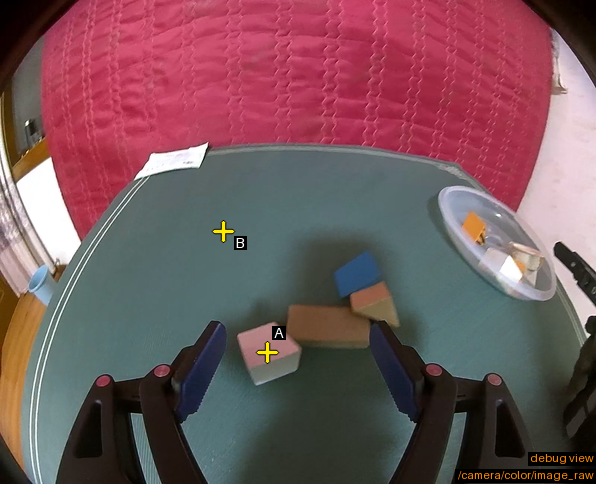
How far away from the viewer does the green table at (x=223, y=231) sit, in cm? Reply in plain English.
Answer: The estimated depth of the green table at (x=223, y=231) from the camera is 23.9 centimeters.
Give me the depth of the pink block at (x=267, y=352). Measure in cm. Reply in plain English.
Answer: In this image, the depth of the pink block at (x=267, y=352) is roughly 12.2 centimeters.
